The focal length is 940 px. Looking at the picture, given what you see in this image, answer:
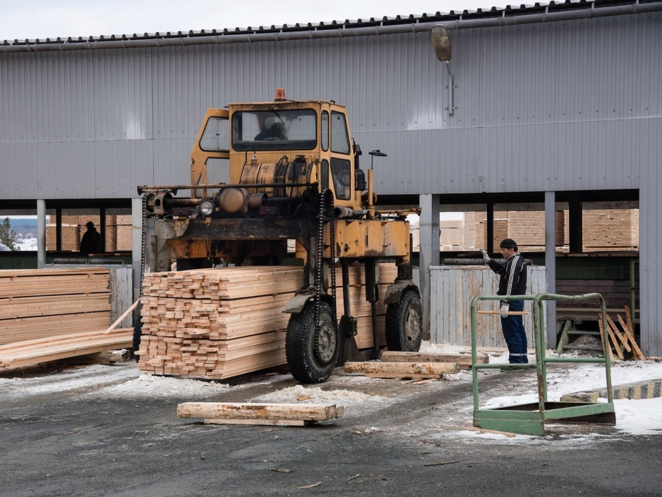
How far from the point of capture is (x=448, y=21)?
15683 millimetres

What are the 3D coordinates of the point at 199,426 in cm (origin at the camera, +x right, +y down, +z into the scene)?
(-125, 170, 902)

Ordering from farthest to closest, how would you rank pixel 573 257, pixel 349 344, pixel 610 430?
pixel 573 257 > pixel 349 344 > pixel 610 430

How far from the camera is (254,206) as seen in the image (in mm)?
12394

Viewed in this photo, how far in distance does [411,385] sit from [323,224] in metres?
2.31

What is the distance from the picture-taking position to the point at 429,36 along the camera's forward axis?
16008mm

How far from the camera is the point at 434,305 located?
16.1 m

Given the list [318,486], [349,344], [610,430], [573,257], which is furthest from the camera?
[573,257]

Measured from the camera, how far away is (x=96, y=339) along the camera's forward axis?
14392 mm

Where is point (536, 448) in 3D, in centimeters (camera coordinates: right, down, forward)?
(171, 167, 788)

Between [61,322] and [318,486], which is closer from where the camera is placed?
[318,486]

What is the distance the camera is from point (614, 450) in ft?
25.6

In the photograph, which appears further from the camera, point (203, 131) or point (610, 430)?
point (203, 131)

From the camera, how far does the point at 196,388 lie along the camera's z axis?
11300mm

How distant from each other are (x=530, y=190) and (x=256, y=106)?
490cm

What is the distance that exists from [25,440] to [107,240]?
82.7 feet

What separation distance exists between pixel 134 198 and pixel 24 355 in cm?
493

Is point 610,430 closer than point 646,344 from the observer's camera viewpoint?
Yes

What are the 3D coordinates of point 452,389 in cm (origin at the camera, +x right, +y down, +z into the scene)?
(148, 171, 1152)

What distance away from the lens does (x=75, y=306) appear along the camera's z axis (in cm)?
1618

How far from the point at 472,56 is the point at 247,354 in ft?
22.9

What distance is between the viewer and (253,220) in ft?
40.5

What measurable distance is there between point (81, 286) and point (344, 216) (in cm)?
601
